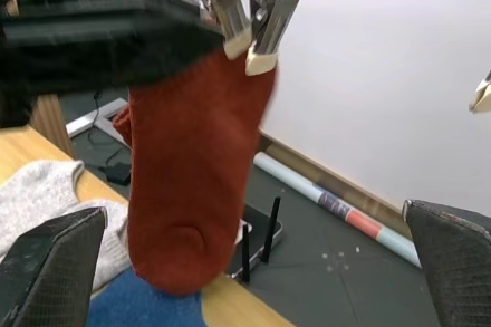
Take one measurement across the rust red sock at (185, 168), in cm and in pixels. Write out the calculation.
True size: about 7.6 cm
Endpoints: (132, 155), (246, 183)
Apparent size = sqrt((246 - 132)^2 + (183 - 155)^2) = 117 px
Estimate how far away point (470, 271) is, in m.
0.08
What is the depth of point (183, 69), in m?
0.16
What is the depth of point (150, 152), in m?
0.25
